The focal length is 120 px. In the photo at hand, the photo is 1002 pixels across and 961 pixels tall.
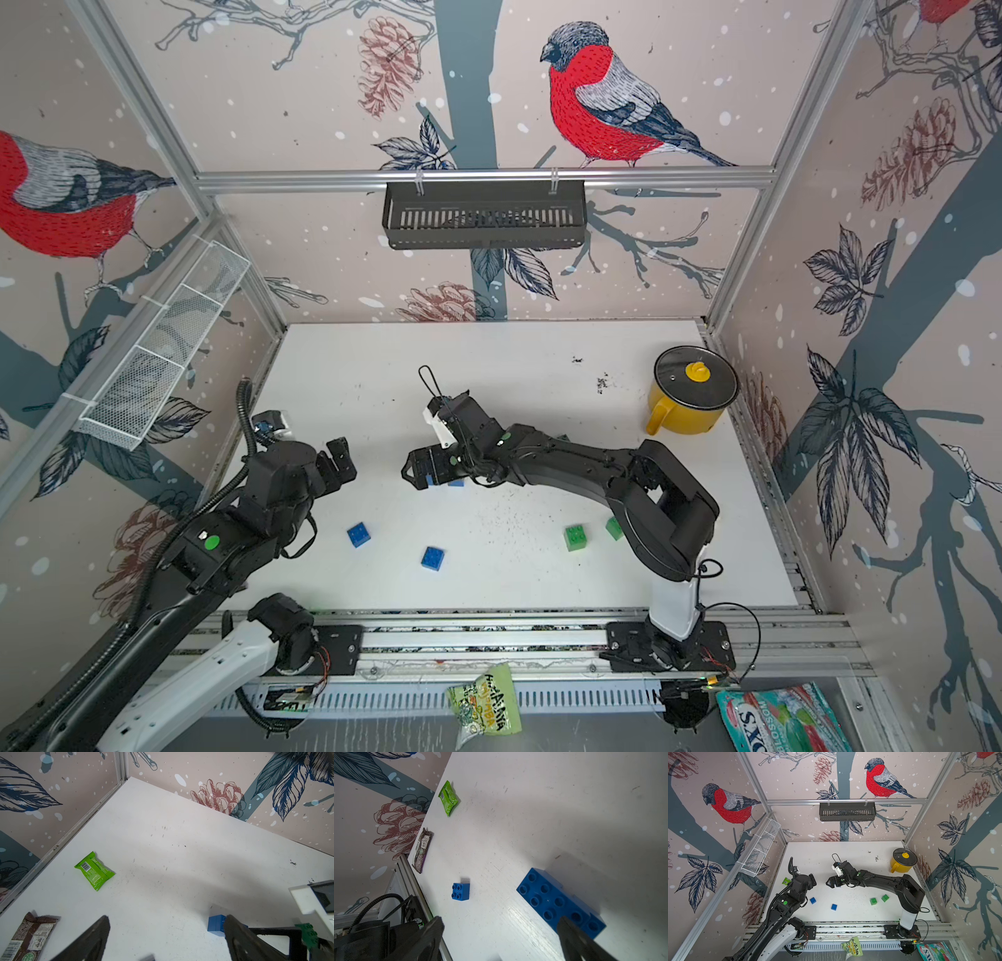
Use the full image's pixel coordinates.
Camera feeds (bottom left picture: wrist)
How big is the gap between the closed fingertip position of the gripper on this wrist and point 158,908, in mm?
214

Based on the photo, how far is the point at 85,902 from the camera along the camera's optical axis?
0.268m

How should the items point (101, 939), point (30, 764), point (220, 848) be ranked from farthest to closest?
1. point (220, 848)
2. point (30, 764)
3. point (101, 939)

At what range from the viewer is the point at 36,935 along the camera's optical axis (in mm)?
214

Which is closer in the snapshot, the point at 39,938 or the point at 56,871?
the point at 39,938

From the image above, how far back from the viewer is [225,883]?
36.7 centimetres

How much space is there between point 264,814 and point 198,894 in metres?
0.500

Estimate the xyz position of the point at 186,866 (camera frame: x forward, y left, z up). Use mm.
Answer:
(370, -65, -36)

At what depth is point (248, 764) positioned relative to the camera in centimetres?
43.0

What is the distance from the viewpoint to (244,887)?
0.374m

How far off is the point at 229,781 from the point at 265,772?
116 millimetres

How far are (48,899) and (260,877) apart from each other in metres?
0.603

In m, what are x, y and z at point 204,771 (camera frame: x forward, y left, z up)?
(0.483, -0.156, 0.317)

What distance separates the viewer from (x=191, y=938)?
0.906 ft

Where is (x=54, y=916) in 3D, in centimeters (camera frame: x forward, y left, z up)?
(24.6, 23.4, -12.2)

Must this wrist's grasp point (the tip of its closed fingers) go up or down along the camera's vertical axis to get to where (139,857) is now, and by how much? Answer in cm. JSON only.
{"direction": "up", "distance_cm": 4.0}

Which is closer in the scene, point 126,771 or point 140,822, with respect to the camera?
point 140,822

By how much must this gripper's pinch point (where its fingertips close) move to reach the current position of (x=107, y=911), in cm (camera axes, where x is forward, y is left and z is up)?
(17.3, 13.5, -7.3)

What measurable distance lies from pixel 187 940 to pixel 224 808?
1.781 ft

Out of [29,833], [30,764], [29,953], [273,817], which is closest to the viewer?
[29,953]

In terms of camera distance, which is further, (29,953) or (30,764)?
(30,764)

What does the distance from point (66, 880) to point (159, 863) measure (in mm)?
233

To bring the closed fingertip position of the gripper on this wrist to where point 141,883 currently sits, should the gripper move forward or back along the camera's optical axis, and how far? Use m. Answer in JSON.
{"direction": "forward", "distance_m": 0.221}

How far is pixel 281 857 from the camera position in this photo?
1.583ft

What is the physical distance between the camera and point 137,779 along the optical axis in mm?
571

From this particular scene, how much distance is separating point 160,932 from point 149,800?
0.444 metres

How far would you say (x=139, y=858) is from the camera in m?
0.351
